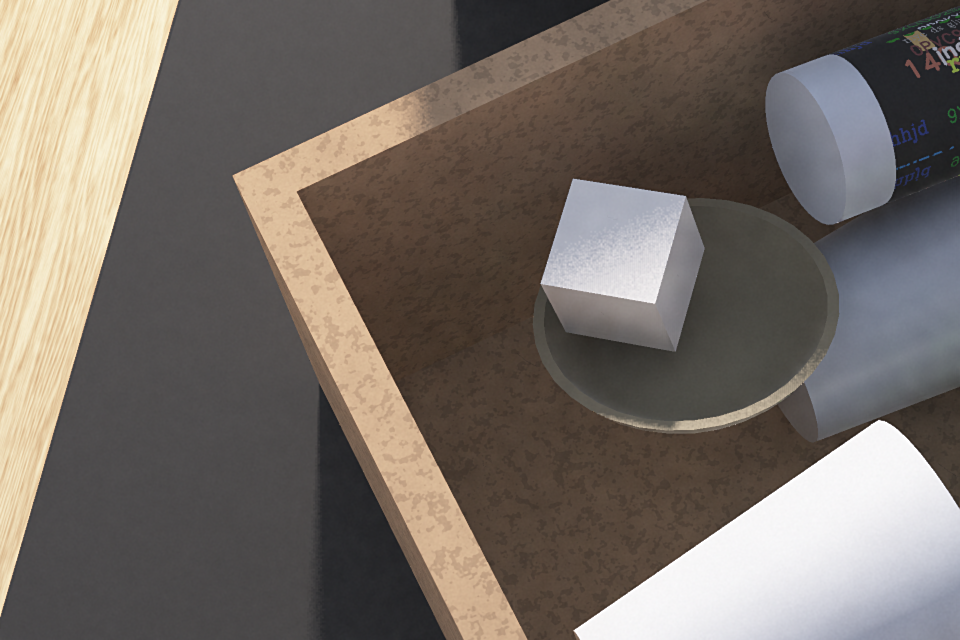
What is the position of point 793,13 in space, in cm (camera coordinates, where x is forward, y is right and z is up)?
(61.5, 8.6, 8.5)

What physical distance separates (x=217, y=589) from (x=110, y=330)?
0.322 ft

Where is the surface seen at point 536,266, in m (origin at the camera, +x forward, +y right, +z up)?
(0.664, 0.017, 0.016)

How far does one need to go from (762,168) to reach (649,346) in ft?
0.34

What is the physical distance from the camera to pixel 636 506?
65.2 centimetres

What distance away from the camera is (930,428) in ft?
2.14

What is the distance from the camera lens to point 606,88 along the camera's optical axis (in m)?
0.60

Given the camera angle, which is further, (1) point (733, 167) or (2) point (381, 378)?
(1) point (733, 167)

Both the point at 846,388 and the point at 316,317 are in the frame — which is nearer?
the point at 316,317

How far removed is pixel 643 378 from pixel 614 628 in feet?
0.33

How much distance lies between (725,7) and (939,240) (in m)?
0.09

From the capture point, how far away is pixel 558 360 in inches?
23.34

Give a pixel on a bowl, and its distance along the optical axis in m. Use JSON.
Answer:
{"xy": [725, 335], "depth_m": 0.607}

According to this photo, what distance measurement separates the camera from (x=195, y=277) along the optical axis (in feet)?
2.34

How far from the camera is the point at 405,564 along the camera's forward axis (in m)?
0.66

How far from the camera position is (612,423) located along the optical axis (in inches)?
26.22

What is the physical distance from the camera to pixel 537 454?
66.4 cm

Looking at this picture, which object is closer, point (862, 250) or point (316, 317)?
point (316, 317)
